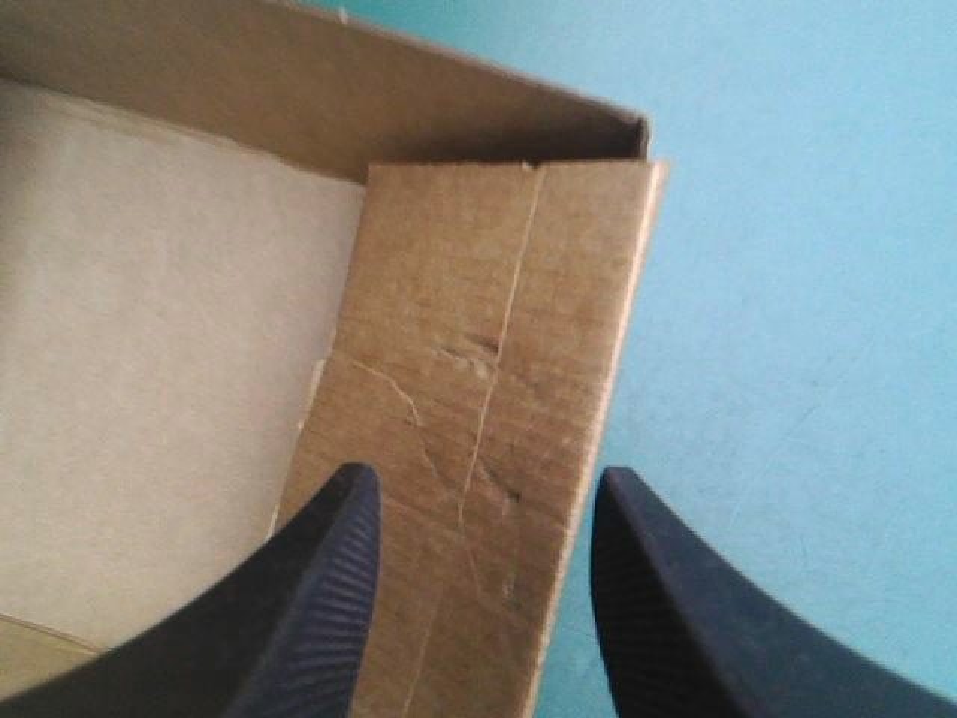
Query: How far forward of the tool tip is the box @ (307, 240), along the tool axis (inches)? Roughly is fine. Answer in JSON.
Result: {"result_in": 6}
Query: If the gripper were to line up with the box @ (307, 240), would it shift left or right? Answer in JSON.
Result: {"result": "left"}
